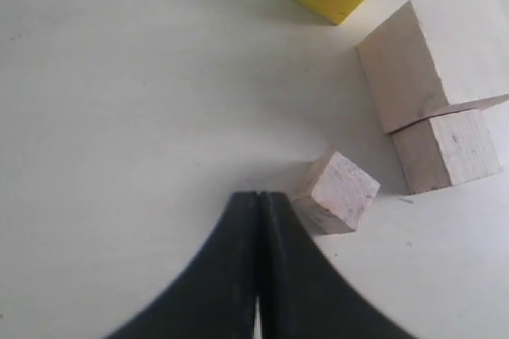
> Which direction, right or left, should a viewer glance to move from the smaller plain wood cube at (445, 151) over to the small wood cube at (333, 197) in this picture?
Left.
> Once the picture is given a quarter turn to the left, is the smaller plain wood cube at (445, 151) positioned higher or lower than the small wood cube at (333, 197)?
Higher.
